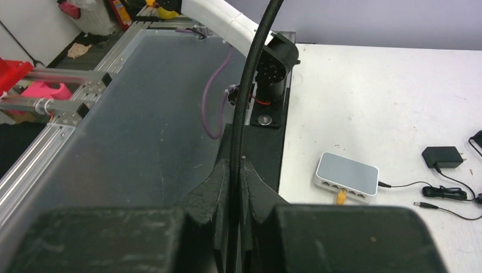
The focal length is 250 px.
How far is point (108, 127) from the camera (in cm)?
60.1
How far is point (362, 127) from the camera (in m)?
0.532
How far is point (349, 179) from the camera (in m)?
0.430
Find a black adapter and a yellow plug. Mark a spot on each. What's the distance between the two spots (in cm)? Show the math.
Black adapter: pixel (440, 156), depth ≈ 44.6 cm
Yellow plug: pixel (342, 193), depth ≈ 41.9 cm
Difference in the image plane ≈ 20.2 cm
Depth difference = 44.6 - 41.9 = 2.7 cm
Straight-line distance = sqrt(difference in the image plane^2 + depth difference^2) = sqrt(20.2^2 + 2.7^2) = 20.4 cm
